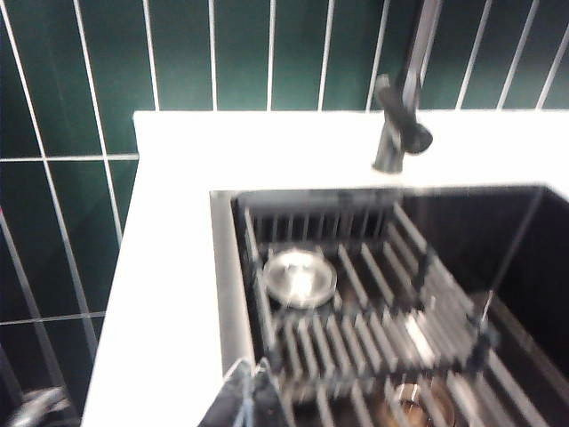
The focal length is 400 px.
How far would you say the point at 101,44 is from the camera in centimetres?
49.5

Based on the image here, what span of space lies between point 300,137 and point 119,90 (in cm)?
25.5

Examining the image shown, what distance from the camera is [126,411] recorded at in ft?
0.851

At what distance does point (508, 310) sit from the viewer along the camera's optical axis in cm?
64.1

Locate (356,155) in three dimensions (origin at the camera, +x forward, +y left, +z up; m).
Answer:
(0.626, -0.099, 0.092)

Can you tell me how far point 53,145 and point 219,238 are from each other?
30.2 cm

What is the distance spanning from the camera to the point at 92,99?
1.729ft

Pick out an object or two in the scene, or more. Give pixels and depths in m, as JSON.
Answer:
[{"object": "round steel drain cover", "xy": [300, 277], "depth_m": 0.455}, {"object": "dark slatted rack", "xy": [373, 329], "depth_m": 0.428}]

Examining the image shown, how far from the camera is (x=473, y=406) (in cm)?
38.3

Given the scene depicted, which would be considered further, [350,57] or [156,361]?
[350,57]

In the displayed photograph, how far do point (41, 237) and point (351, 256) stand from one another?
47.0 centimetres

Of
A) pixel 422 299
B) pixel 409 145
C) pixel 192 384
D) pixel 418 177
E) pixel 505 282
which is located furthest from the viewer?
pixel 505 282

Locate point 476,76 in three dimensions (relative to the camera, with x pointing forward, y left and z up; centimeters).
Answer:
(62.8, -28.6, 21.3)

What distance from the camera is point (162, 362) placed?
0.958 feet

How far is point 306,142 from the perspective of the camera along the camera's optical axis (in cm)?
61.3

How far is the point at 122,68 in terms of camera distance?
0.515 m

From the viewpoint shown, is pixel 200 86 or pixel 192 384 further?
pixel 200 86

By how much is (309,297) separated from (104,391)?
0.734ft
